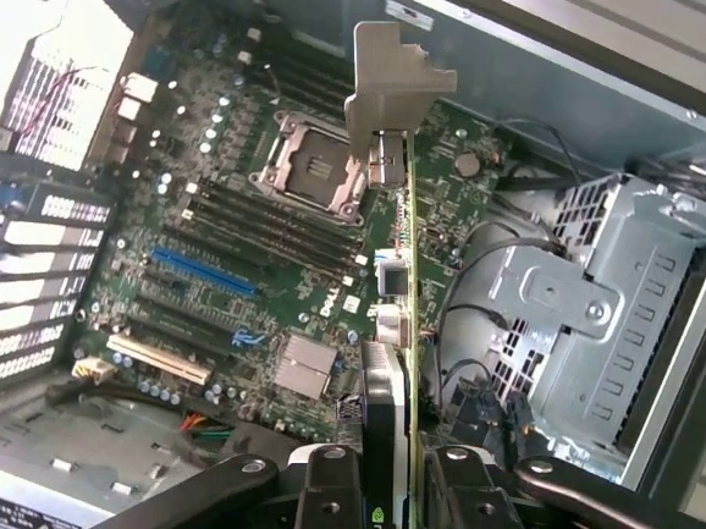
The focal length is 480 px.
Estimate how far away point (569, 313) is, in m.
0.334
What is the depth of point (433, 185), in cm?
40.8
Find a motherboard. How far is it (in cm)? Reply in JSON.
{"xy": [233, 295], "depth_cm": 40.6}
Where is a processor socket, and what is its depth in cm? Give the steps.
Position in the image: (312, 175)
Endpoints: (303, 208), (333, 125)
Size in the image = √((333 − 303)² + (208 − 125)²) = 88 px
Physical size ≈ 7.4 cm
Depth = focal length × physical size ÷ size in the image = 480 × 7.4 ÷ 88 = 40.4 cm
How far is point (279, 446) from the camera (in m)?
0.365
